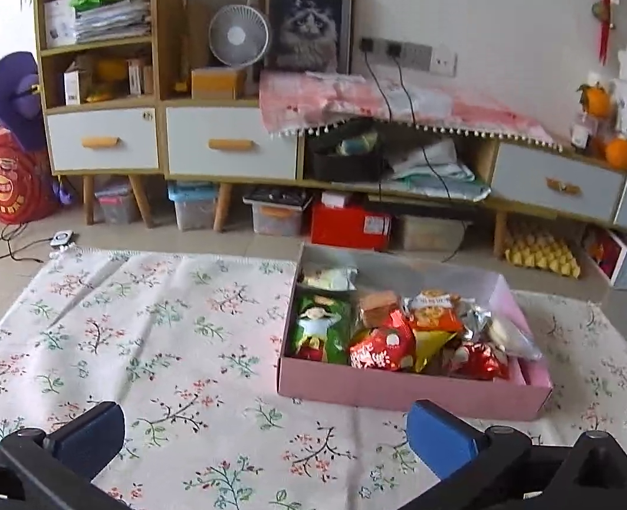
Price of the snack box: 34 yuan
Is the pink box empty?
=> No, it holds several packets.
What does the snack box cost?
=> The snack box costs 34 yuan.
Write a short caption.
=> A pink box of wrapped packets sits on a patterned cloth in front of a low cabinet.
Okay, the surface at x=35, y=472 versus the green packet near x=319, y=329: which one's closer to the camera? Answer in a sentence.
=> Measured from the camera, the closer of the surface at x=35, y=472 and the green packet near x=319, y=329 is the surface at x=35, y=472.
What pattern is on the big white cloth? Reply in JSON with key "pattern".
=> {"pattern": "floral sprigs"}
